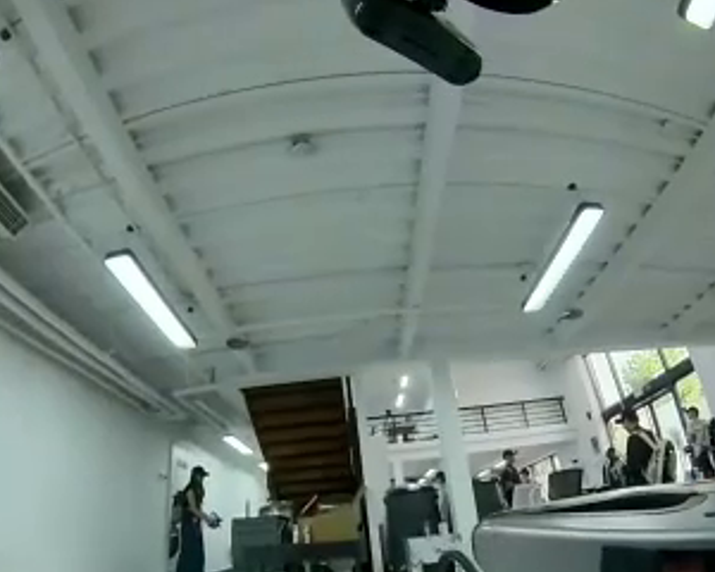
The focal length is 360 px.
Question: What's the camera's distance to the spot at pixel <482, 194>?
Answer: 2.54 m.

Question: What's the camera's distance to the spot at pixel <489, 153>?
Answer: 2.28 m.

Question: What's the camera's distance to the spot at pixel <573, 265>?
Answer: 3.20 m.

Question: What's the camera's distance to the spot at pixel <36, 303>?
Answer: 2.22 m.

